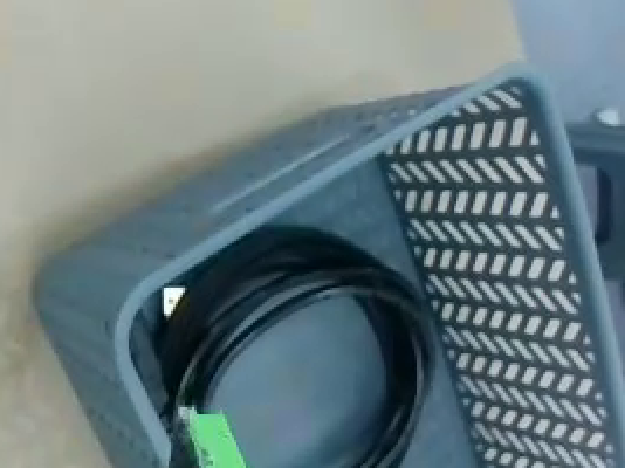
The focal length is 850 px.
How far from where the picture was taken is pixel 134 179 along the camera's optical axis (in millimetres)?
359

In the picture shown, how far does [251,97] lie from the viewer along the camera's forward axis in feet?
1.201

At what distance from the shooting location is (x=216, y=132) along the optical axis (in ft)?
1.196

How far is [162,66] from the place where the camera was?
35.9 cm

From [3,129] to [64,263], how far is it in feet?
0.219

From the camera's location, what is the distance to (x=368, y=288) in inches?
15.75

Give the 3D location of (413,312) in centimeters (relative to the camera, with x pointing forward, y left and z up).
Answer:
(42.2, -5.1, -3.9)

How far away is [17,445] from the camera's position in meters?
0.353

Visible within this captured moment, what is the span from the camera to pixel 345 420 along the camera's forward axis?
42.9 cm

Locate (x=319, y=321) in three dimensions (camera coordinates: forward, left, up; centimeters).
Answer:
(41.8, -0.4, -4.3)

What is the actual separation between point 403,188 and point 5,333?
0.204 metres

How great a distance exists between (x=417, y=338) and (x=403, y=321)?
1.2cm

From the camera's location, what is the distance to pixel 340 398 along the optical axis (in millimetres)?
427

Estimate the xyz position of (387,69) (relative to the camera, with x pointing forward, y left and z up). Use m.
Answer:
(0.375, -0.034, 0.073)

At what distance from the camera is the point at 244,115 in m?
0.366
